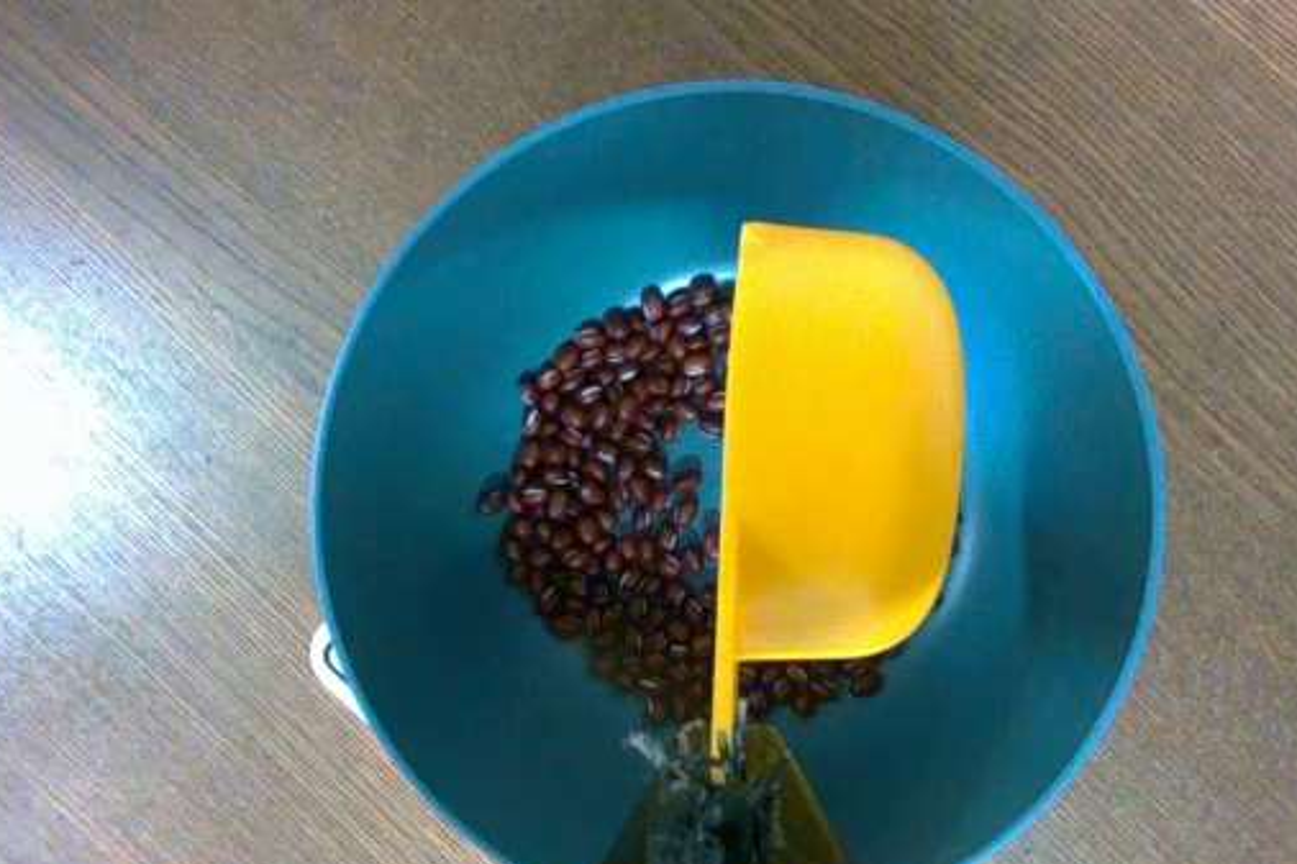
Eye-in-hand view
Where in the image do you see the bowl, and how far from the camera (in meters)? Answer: (413, 439), 0.188 m
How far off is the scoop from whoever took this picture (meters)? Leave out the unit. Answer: 0.103
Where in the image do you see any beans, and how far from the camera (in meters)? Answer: (598, 524), 0.222 m
